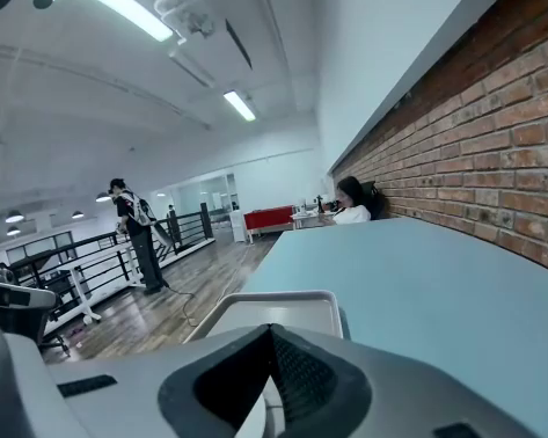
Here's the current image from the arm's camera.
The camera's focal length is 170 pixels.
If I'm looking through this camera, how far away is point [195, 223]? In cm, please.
478 centimeters.

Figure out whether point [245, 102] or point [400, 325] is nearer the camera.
Point [400, 325].

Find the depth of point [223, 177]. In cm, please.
504 centimeters.

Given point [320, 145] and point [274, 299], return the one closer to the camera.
Point [274, 299].

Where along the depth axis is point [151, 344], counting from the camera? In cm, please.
109 centimeters.

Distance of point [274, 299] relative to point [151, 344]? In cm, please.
158 centimeters.

